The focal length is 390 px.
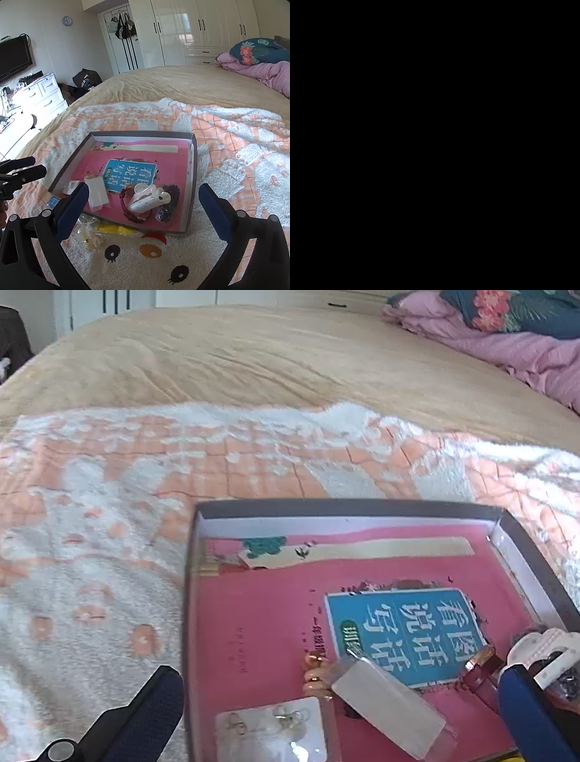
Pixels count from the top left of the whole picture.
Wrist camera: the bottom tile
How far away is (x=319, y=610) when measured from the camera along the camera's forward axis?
0.915 feet

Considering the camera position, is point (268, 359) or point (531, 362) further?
point (531, 362)

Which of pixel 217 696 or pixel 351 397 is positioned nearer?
pixel 217 696

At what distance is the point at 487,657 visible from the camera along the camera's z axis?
8.84 inches

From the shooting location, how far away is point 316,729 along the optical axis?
186 mm

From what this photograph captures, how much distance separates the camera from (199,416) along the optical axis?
51.1 cm

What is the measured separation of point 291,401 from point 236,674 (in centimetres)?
46.8

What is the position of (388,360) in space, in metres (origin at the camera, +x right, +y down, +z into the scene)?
(0.239, -0.425, 0.903)

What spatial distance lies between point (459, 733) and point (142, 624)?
0.23 metres

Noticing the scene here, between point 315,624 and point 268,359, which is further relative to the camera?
point 268,359

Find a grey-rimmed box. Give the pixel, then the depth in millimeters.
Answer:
[333,507], 333 millimeters

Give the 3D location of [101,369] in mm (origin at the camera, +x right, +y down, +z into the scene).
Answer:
(-399, -330, 697)

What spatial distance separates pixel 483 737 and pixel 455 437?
471 millimetres

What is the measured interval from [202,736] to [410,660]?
0.15 meters

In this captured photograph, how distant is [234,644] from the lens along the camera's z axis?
10.00 inches

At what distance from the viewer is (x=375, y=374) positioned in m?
0.79

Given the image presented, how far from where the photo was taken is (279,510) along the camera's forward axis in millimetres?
327

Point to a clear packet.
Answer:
(388,713)

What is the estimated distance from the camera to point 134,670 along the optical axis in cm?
23.1
